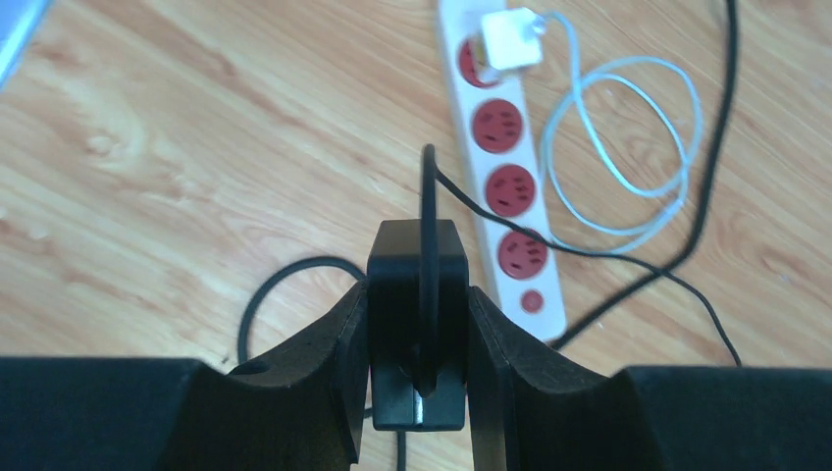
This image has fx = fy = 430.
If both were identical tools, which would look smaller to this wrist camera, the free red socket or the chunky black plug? the free red socket
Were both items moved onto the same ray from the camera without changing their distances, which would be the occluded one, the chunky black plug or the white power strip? the white power strip
